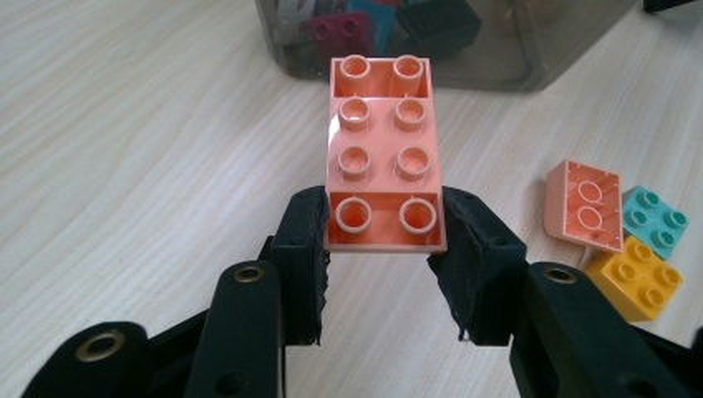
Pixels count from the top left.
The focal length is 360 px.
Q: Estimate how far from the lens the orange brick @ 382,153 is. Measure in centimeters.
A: The depth is 10.5 cm.
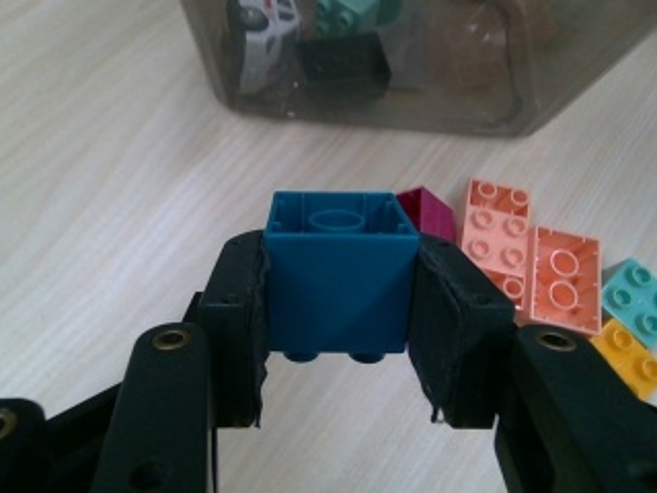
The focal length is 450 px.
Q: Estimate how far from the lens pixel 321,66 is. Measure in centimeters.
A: The depth is 20.8 cm.
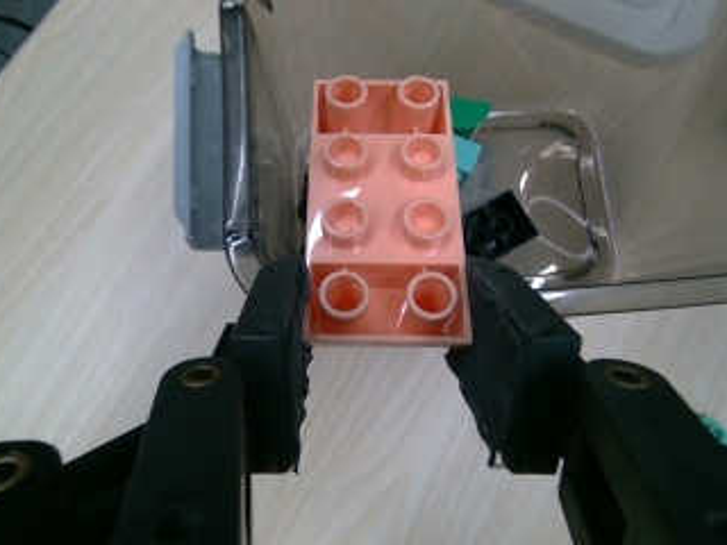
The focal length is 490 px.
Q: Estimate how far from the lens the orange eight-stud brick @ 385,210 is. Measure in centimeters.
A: The depth is 10.6 cm.
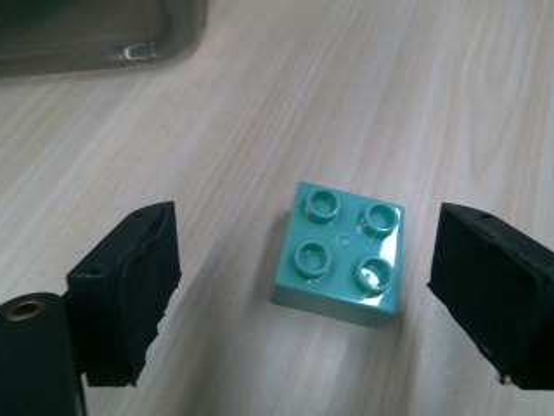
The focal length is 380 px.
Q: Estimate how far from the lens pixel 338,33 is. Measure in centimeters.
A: The depth is 17.1 cm.
